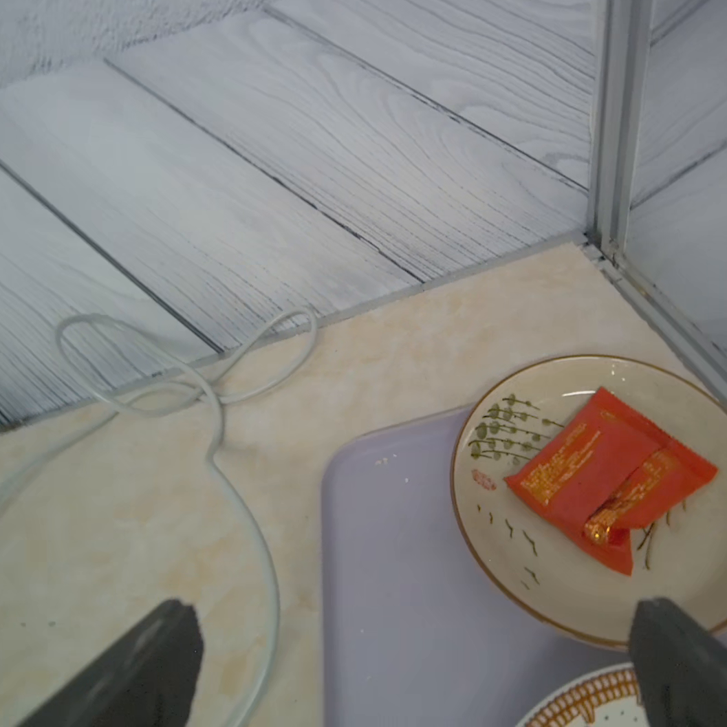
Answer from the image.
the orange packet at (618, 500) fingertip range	202 millimetres.
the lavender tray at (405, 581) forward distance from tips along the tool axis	123 millimetres.
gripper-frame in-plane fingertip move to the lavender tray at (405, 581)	8 millimetres to the left and 160 millimetres down.
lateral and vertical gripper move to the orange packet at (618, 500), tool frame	112 millimetres to the right and 105 millimetres down.
